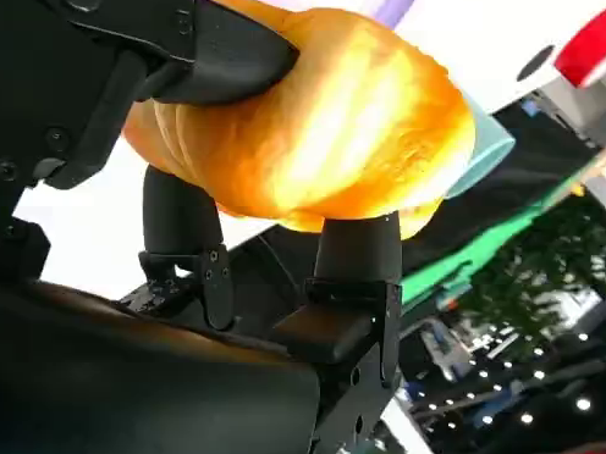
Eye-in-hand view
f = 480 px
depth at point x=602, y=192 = 92.1 in
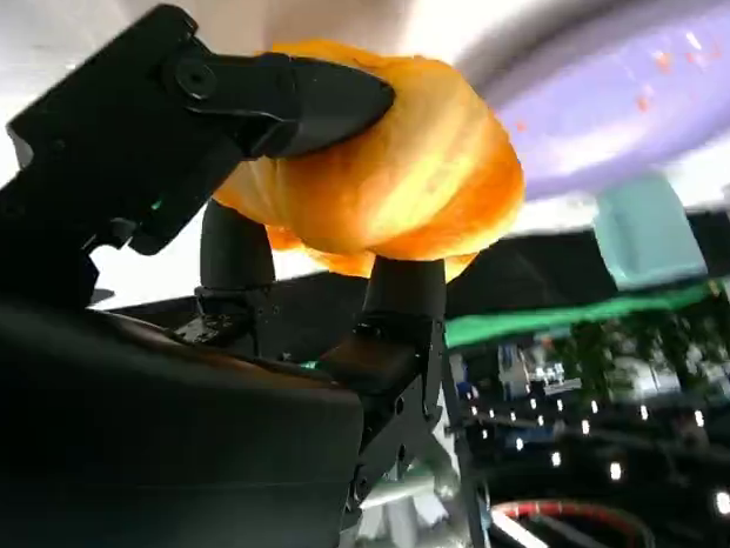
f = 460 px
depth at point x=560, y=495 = 177.9 in
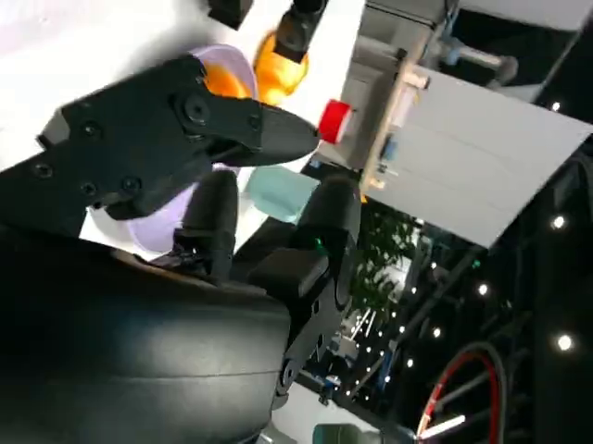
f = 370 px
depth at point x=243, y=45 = 14.4 in
